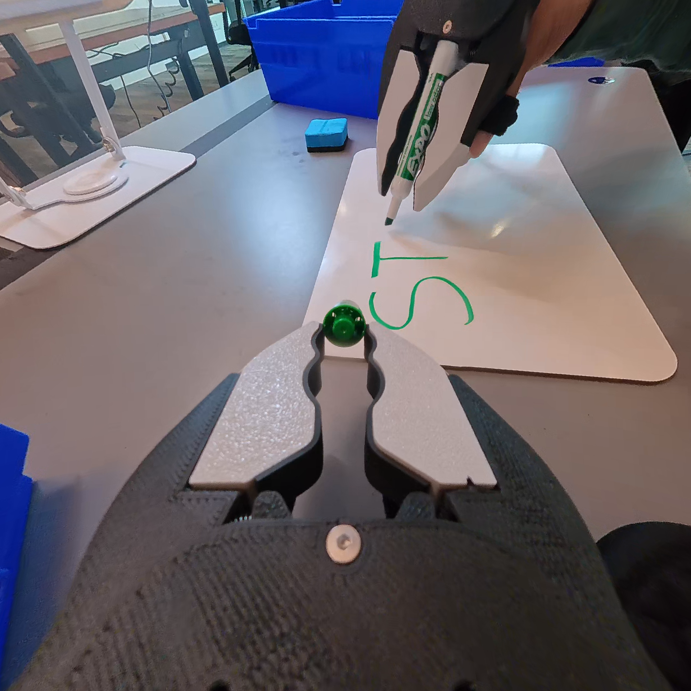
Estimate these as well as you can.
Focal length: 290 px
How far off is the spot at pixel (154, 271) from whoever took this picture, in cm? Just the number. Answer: 26.5
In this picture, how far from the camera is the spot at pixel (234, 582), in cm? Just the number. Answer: 4.5
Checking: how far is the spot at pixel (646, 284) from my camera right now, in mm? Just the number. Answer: 208
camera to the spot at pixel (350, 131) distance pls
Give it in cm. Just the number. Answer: 42.0
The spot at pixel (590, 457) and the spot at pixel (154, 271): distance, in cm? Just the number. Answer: 34.5
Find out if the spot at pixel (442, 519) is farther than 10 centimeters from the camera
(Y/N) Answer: N
